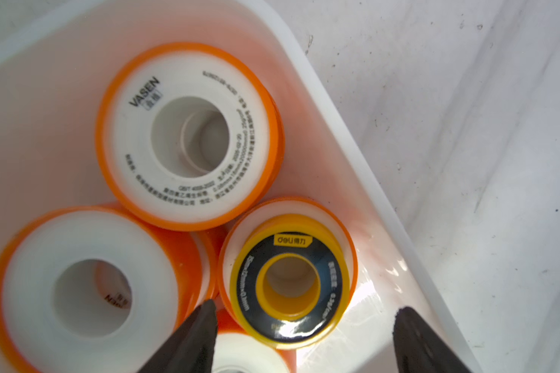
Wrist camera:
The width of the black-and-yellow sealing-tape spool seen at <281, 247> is 5.4 cm.
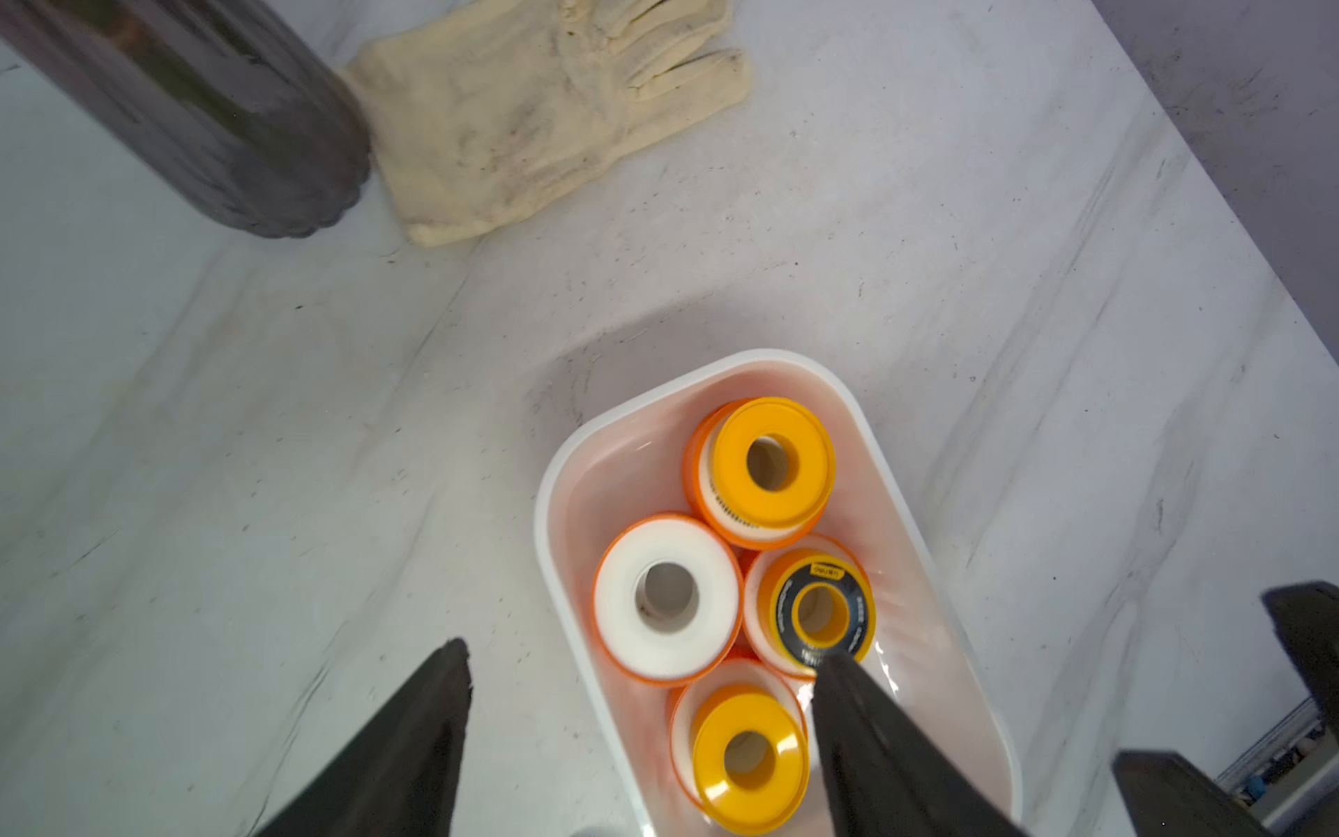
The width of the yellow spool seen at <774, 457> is 5.9 cm.
